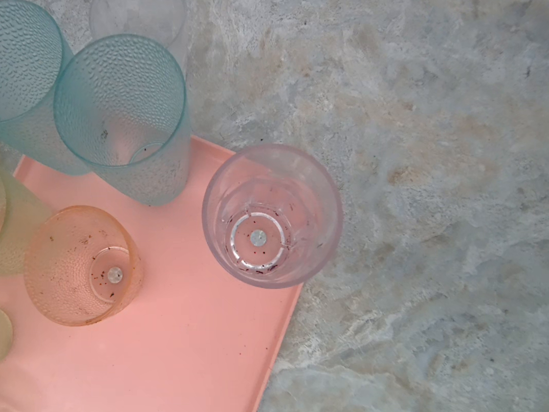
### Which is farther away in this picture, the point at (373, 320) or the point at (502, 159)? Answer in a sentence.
The point at (502, 159) lies farther out.

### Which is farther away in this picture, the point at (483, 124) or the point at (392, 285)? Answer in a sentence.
The point at (483, 124) lies farther out.

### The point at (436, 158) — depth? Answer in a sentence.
I'd estimate 0.343 meters.

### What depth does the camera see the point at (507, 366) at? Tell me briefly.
Depth: 0.305 meters.

